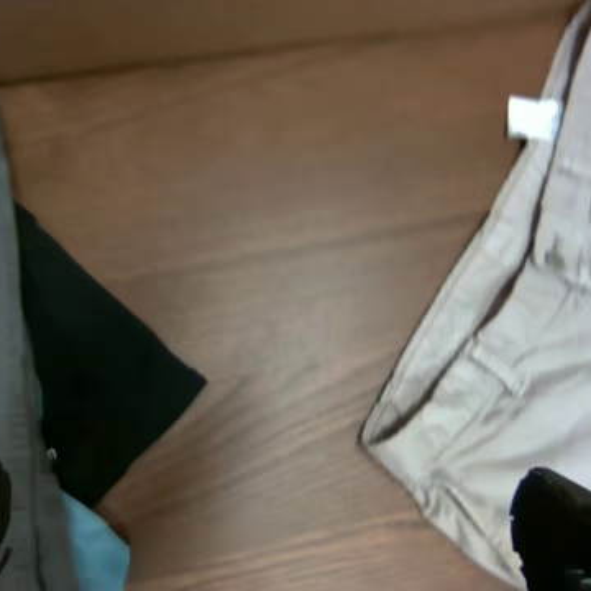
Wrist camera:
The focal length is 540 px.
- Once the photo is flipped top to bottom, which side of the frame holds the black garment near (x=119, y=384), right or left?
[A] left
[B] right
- [A]
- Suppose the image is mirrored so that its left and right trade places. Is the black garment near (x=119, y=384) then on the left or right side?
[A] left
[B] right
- [B]
